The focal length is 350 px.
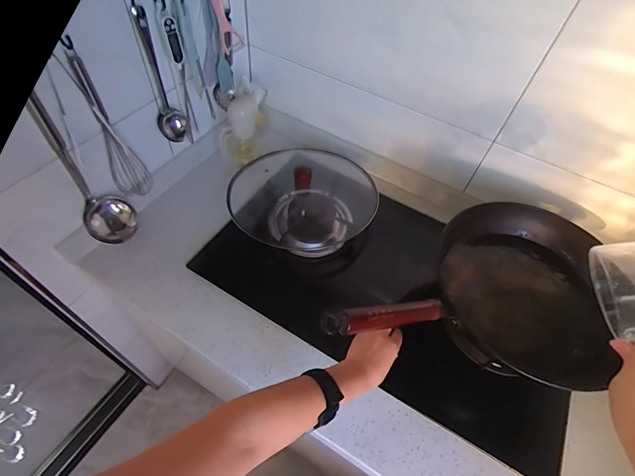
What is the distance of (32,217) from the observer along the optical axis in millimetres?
558

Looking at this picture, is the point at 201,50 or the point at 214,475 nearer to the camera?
the point at 214,475

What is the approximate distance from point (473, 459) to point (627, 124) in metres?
0.579

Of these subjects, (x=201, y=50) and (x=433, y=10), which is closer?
(x=433, y=10)

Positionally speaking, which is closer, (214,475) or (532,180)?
(214,475)

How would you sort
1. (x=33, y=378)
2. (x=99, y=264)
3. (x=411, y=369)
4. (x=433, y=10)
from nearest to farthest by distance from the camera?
(x=433, y=10), (x=99, y=264), (x=411, y=369), (x=33, y=378)

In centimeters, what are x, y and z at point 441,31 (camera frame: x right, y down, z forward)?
(21.1, -35.3, 60.2)

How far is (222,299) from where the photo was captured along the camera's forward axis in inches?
25.76

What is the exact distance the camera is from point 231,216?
749 mm

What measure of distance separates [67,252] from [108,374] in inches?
28.62

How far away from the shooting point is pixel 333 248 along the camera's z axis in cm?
73.3

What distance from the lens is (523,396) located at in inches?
26.77

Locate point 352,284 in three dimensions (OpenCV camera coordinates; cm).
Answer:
(7.8, 10.5, 79.5)

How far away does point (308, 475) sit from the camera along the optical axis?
1.141 metres

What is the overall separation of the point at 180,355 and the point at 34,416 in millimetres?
1354

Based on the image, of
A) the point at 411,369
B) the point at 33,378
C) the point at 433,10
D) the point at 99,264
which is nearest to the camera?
the point at 433,10

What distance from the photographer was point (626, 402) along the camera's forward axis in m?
0.302

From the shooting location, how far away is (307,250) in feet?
2.360

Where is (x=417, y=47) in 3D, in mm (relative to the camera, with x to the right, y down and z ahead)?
(181, -346, 640)

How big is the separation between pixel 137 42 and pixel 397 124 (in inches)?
20.22

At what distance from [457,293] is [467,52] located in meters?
0.413

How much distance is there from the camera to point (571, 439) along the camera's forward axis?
56.0cm

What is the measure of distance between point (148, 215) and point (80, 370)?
0.824m
